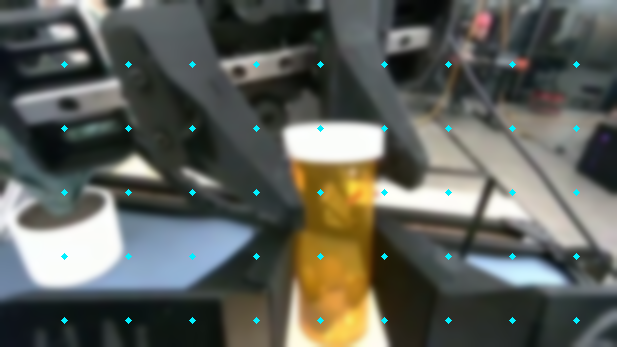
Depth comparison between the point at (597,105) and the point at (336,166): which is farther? point at (597,105)
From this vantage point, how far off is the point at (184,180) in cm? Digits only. 44.1
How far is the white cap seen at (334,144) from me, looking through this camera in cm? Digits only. 7.5
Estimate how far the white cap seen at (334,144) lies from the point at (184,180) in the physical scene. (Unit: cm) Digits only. 40.7
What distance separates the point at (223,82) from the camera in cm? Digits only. 9.0
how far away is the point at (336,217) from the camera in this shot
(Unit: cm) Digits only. 8.0
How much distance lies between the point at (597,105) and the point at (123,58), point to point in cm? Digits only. 528.3
